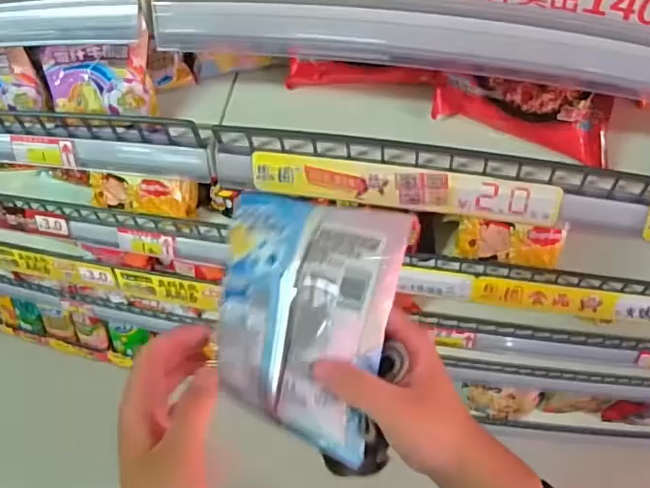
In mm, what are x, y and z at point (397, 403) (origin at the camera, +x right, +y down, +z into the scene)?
(47, 103, 373)

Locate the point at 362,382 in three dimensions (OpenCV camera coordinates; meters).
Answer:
(0.024, 0.087, 0.367)

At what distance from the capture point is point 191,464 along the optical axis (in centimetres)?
34.1

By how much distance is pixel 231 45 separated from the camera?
1.858 ft

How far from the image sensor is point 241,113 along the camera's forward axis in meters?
0.571

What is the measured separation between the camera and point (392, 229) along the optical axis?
0.354 meters

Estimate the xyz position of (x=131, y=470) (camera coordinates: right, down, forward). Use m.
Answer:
(-0.118, 0.143, 0.338)

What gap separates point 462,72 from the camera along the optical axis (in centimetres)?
51.8

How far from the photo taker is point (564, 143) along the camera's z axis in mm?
512

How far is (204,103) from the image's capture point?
0.585m

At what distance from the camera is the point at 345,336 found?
14.24 inches

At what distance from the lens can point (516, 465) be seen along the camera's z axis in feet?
1.284
